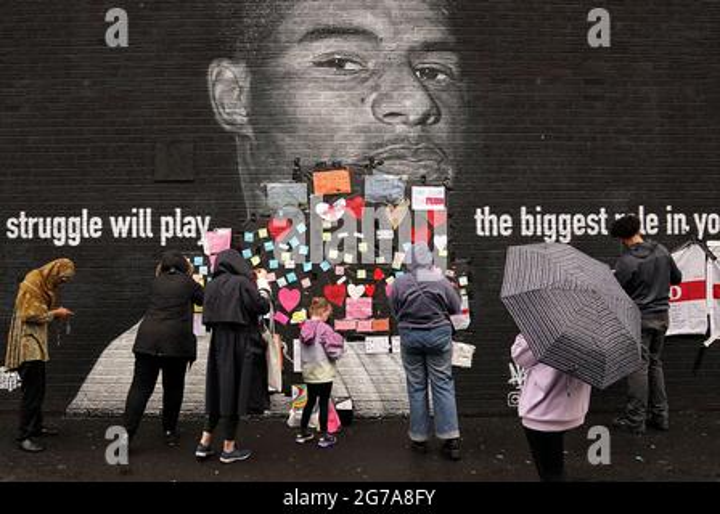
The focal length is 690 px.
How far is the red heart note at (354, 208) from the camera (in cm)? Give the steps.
Endpoints: (358, 195), (358, 219)
Real span ≈ 24.0 cm
Span in pixels = 219 − 195 = 24 px
Distance from the camera = focal length × real span / span in pixels = 690 × 24.0 / 24 = 690.0 cm
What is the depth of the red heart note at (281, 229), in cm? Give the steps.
Endpoints: (267, 226), (292, 226)
Real span ≈ 24.7 cm
Span in pixels = 292 − 267 = 25 px
Distance from the camera = focal length × real span / span in pixels = 690 × 24.7 / 25 = 681.7 cm
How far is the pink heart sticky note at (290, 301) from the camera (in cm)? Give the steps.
Endpoints: (288, 288), (288, 312)
Real span ≈ 24.7 cm
Span in pixels = 312 − 288 = 24 px
Distance from the camera = focal length × real span / span in pixels = 690 × 24.7 / 24 = 710.1 cm
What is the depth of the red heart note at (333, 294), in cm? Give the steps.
Endpoints: (335, 283), (336, 305)
Real span ≈ 22.8 cm
Span in pixels = √((336 − 335)² + (305 − 283)²) = 22 px
Distance from the camera = focal length × real span / span in pixels = 690 × 22.8 / 22 = 715.1 cm
